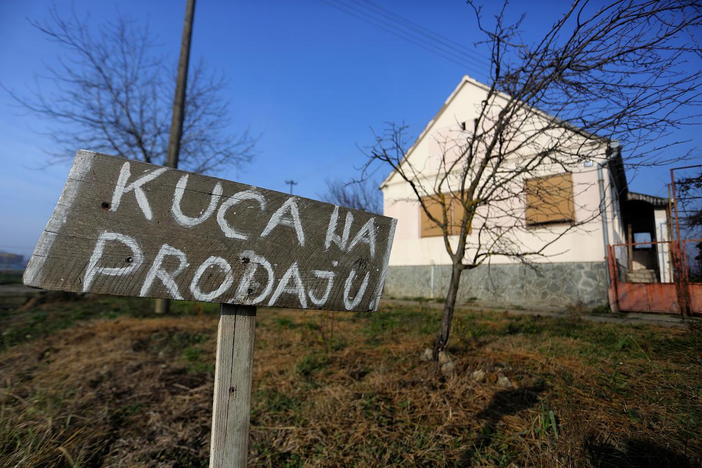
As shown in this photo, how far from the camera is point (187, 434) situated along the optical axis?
2607 millimetres

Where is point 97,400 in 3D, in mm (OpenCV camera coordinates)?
(-2193, 1440, 3051)

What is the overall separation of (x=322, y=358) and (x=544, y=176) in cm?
330

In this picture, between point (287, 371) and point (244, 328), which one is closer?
point (244, 328)

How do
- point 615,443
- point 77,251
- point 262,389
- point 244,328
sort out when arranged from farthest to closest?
point 262,389 > point 615,443 > point 244,328 > point 77,251

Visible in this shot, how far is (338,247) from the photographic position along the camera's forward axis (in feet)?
4.64

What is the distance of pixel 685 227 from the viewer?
4.41 m

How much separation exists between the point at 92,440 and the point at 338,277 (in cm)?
234

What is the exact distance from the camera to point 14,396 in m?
2.93

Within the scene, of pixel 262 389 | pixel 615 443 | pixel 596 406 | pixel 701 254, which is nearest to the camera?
pixel 615 443

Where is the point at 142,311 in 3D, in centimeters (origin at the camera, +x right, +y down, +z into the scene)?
(-464, 172, 784)

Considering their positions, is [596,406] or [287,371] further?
[287,371]

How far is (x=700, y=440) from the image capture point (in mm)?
1601

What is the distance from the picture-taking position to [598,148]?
10.2ft

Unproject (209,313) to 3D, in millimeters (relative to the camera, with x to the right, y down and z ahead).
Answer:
(-3222, 1795, 8000)

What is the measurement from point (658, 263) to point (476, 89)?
7.66 m

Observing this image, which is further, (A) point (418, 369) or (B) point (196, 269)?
(A) point (418, 369)

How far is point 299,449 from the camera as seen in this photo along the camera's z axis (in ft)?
7.85

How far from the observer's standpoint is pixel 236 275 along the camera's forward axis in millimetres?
1210

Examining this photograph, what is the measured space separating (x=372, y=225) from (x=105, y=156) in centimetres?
97

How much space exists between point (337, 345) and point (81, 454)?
283 centimetres

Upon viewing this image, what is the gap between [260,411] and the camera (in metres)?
2.93

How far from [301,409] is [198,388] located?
117 centimetres
